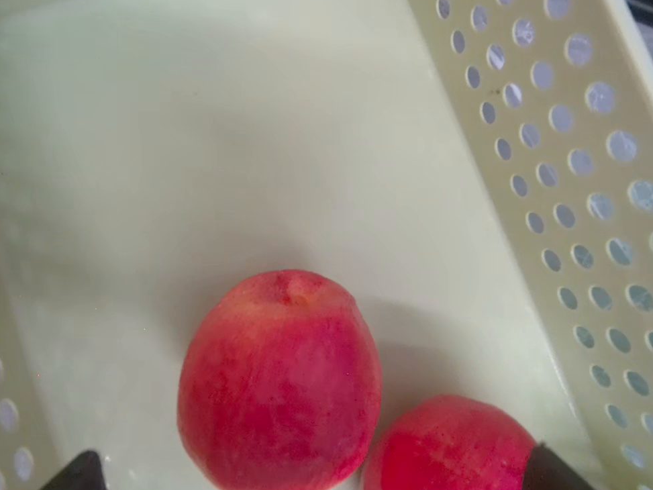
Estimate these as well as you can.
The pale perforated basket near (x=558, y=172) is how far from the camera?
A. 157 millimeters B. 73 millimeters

A. 157 millimeters

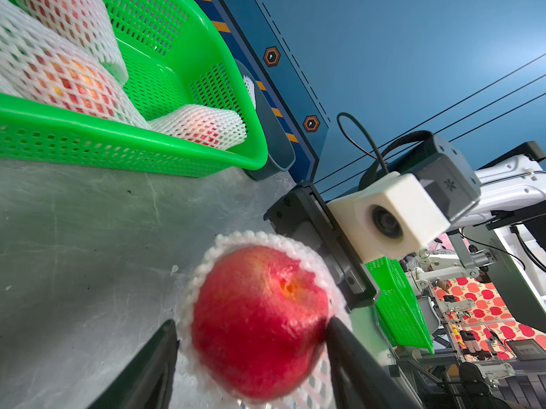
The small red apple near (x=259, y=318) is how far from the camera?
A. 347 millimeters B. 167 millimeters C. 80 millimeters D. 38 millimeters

C. 80 millimeters

